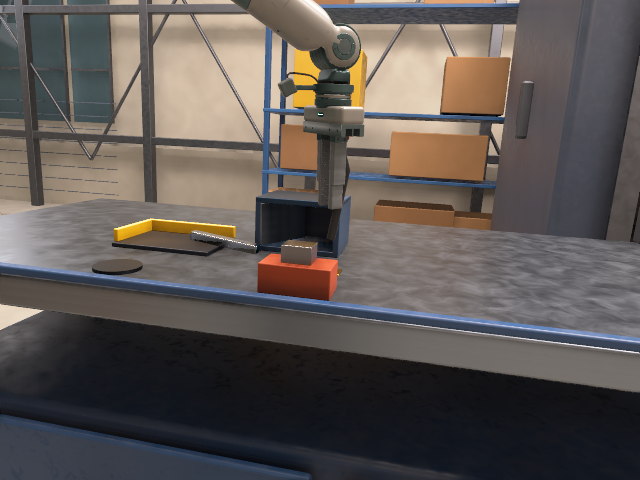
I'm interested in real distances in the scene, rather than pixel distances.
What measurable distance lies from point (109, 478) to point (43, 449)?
165 mm

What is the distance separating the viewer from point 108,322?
148.1 centimetres

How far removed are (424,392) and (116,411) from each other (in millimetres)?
717

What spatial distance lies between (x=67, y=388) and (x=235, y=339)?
1.509ft

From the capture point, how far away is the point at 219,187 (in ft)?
20.780

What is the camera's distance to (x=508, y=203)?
129.99 inches

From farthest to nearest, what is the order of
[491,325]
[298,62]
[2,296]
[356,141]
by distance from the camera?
[356,141]
[298,62]
[2,296]
[491,325]

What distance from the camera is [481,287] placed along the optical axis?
993mm

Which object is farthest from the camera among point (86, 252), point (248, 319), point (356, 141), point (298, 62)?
point (356, 141)

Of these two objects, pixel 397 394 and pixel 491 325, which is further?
pixel 397 394

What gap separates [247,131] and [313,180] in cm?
119.9

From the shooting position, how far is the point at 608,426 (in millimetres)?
1054

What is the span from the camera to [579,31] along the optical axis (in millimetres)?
2088

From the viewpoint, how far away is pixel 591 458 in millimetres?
941

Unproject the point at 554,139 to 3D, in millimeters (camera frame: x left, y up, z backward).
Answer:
(-1158, 496, -2306)

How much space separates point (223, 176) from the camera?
629.0 cm

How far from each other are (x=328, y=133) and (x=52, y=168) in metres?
7.242

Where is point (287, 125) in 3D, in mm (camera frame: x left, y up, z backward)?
(294, 1036, -4228)

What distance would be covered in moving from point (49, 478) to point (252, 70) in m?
5.653

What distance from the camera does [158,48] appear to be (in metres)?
6.197

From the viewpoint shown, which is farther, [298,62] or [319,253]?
[298,62]

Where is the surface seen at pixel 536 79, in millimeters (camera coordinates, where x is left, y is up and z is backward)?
(-1299, 963, -2804)

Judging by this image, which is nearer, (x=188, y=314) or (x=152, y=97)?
(x=188, y=314)
